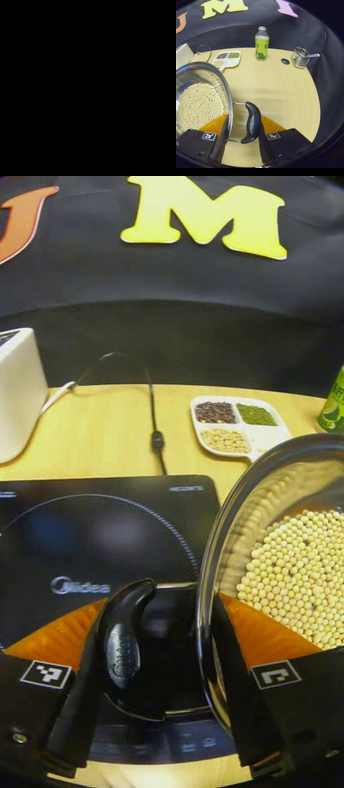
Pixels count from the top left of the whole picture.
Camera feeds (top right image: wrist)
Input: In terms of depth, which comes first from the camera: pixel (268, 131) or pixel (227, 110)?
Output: pixel (268, 131)
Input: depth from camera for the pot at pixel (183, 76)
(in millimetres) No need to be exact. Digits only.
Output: 144
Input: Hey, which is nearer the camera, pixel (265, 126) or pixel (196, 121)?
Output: pixel (265, 126)
